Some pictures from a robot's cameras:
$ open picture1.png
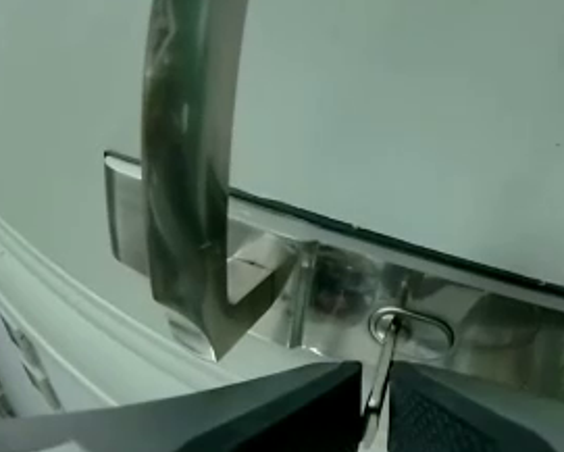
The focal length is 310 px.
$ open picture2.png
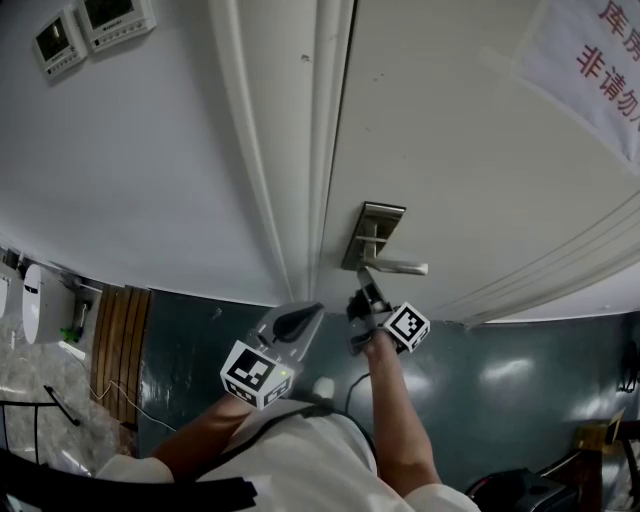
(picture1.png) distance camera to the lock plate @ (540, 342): 108mm
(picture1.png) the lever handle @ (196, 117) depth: 80mm
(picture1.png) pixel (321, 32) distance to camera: 106mm
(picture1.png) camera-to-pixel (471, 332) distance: 119mm
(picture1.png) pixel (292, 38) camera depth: 113mm
